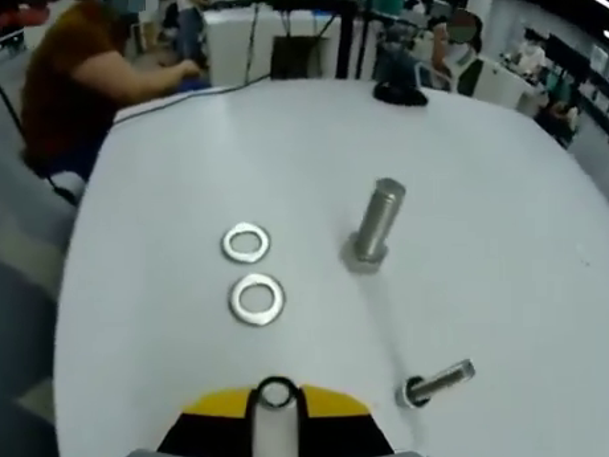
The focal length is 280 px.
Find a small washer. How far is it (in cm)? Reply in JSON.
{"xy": [246, 258], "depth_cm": 19.6}
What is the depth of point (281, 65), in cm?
174.7
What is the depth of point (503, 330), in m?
0.16
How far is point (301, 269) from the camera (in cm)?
19.2
